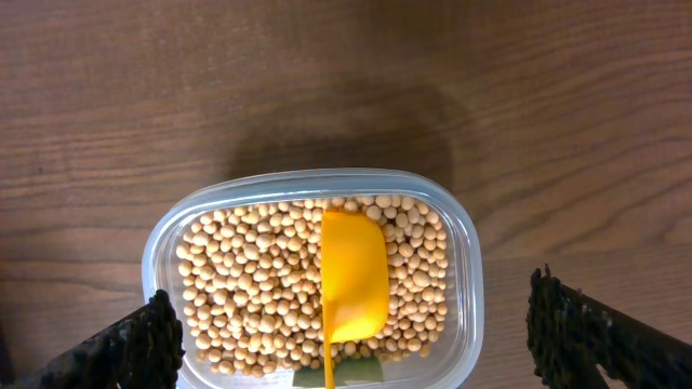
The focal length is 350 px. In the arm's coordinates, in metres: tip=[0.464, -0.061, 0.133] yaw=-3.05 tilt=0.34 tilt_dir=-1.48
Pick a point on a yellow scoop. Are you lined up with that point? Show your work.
Yellow scoop: pixel (354, 254)
Going straight down, the gripper lands at: (343, 254)
Offset right in the image ~ 0.005 m
Offset up in the image ~ 0.000 m
Image right, in the arm's axes = (cos(yaw), sin(yaw)) = (cos(-3.05), sin(-3.05)) = (-0.996, -0.091)
Image up, in the arm's axes = (-sin(yaw), cos(yaw)) = (0.091, -0.996)
Move = offset right * image right + offset up * image up = 0.005 * (-0.996, -0.091) + 0.000 * (0.091, -0.996) = (-0.005, 0.000) m
Goal = tip + move = (0.464, -0.061) + (-0.005, 0.000) = (0.459, -0.061) m
Distance to move = sqrt((-0.005)**2 + 0.000**2) = 0.005 m
Lined up (within 0.02 m)? 0.005 < 0.02, so yes
